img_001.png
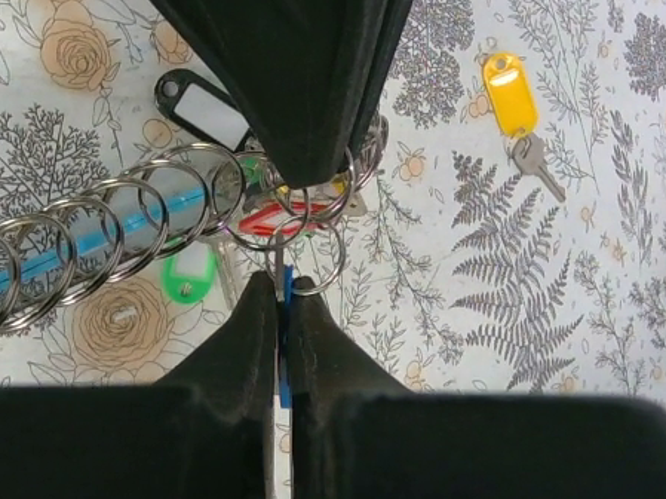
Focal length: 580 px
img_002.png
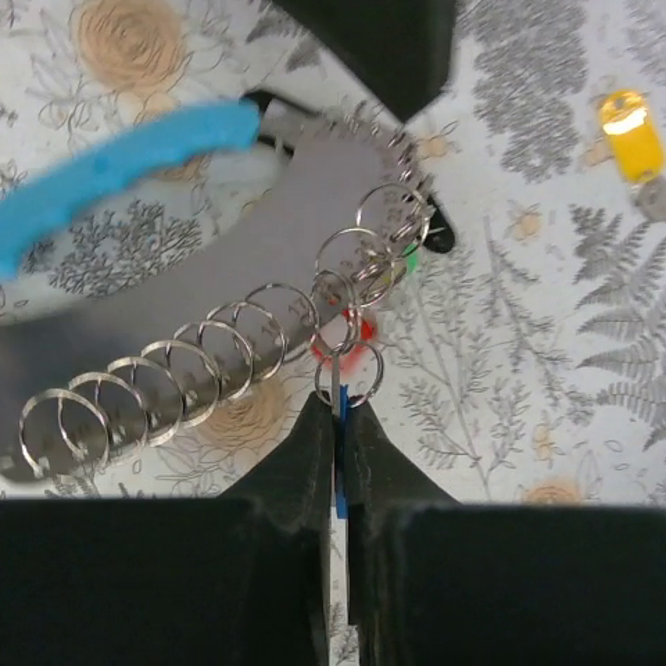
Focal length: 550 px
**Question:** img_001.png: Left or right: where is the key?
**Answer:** right

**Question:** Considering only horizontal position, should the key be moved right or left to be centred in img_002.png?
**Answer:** left

